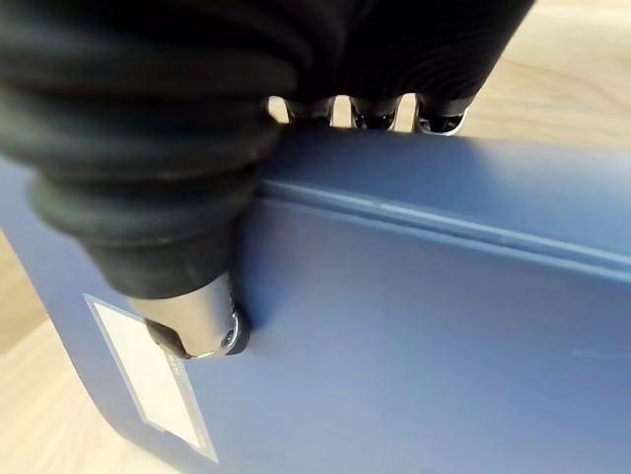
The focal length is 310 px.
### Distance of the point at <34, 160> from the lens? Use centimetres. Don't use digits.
Five centimetres.

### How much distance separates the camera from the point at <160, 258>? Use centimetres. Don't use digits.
Seven centimetres.

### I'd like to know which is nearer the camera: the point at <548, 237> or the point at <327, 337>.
The point at <548, 237>.

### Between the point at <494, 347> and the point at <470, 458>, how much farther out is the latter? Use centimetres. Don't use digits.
Two centimetres.

